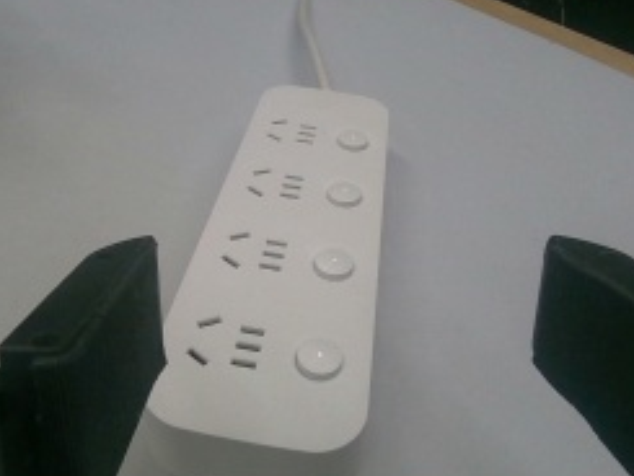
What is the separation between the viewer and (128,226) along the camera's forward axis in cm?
25.0

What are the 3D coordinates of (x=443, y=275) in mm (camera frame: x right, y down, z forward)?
(56, 17, 253)

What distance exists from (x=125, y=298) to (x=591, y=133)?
35.5cm

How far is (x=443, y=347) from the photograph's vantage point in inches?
8.78

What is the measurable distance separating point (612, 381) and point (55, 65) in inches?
14.39

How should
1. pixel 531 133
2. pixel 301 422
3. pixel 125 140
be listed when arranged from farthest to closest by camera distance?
pixel 531 133 → pixel 125 140 → pixel 301 422

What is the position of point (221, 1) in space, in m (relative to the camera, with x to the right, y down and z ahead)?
(-0.080, -0.196, 0.458)

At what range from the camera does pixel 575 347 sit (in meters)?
0.090

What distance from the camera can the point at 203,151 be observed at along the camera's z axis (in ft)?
0.986

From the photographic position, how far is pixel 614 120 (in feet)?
1.245

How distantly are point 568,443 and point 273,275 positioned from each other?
118mm

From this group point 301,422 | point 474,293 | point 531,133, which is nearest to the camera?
point 301,422

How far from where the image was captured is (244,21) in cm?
43.4

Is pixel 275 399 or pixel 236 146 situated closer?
pixel 275 399

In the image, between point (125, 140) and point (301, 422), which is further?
point (125, 140)

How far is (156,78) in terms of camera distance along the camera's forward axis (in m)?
0.353

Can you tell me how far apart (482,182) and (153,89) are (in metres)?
0.203

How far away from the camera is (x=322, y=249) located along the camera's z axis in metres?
0.209

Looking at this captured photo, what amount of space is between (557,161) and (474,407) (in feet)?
0.612

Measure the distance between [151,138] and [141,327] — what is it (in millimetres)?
238

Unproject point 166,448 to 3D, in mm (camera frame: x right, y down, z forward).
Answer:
(-44, 61, 160)

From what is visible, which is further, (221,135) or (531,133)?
(531,133)

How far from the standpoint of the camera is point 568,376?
9.2 cm
